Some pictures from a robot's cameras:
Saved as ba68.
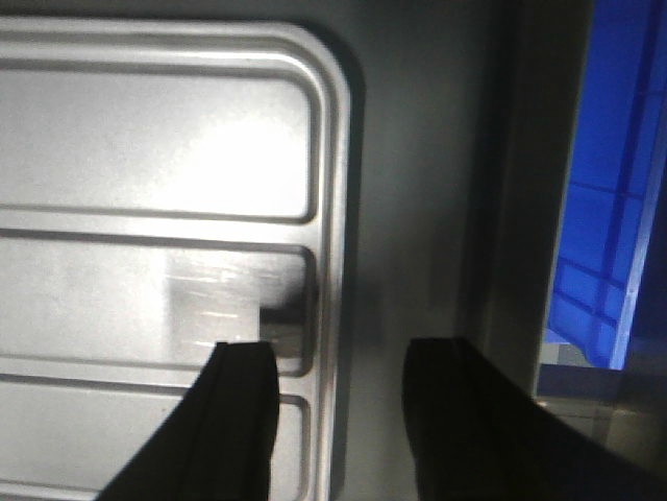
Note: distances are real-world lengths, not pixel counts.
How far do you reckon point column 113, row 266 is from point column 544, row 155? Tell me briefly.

121 mm or so.

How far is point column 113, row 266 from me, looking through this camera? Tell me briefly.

The camera is 147 mm from point column 113, row 266.

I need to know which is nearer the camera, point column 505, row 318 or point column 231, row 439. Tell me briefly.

point column 231, row 439

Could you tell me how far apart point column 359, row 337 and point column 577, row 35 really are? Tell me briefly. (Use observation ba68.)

Estimated: 96 mm.

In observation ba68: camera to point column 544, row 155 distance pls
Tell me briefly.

Maybe 128 mm.

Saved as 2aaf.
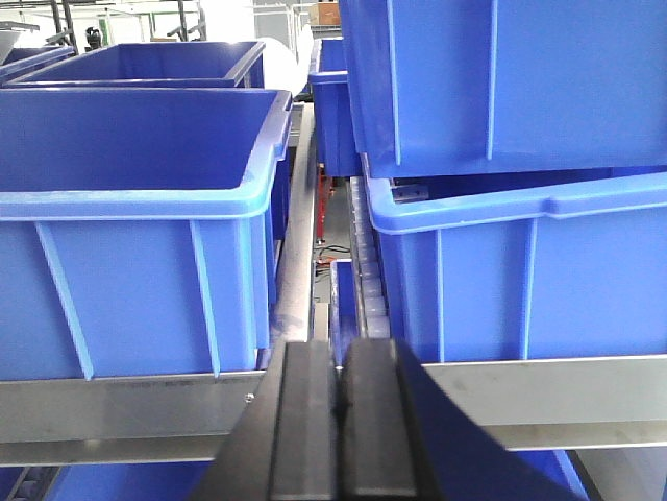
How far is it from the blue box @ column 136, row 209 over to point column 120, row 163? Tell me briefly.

About 352 mm, straight-line.

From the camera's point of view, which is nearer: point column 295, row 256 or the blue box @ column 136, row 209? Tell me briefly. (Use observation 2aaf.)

That's the blue box @ column 136, row 209.

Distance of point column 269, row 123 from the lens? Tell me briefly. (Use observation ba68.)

Maybe 133 mm.

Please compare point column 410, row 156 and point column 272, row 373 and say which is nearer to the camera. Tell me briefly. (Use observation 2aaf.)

Should be point column 272, row 373.

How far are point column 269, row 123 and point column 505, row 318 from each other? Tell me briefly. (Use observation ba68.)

It's about 83 mm.

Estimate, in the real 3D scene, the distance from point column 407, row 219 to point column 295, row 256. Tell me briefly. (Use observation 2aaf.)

Approximately 273 mm.

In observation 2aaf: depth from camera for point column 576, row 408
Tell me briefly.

The depth is 437 mm.

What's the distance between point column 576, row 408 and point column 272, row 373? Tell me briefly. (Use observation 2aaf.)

Best guess: 418 mm.

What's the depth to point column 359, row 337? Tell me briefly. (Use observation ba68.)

It's about 151 mm away.

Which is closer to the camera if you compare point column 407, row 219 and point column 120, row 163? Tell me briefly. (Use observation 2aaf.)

Point column 407, row 219 is nearer.

